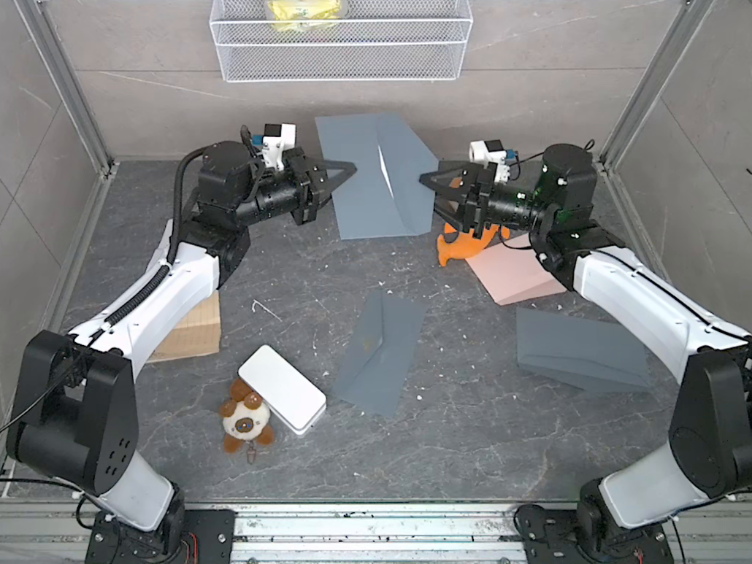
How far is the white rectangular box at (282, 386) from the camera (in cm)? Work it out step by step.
Endpoints: (248, 352), (317, 421)
Physical size ≈ 15.5 cm
Size in the image = √((317 - 248)² + (421 - 352)²) = 98 px
Focal length ≈ 530 px
Depth = focal length · physical size / size in the image = 530 · 15.5 / 98 = 83.8 cm
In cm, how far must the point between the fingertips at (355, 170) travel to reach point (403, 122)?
11.8
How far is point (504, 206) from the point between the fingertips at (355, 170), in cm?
21.1
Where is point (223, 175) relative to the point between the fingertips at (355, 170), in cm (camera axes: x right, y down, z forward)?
-16.0, 1.5, -14.7
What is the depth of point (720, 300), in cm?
95.3
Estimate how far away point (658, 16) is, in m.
1.005
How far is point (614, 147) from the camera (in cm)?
122.4
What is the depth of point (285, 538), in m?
0.765
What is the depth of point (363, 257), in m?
1.062
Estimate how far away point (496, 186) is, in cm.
73.2
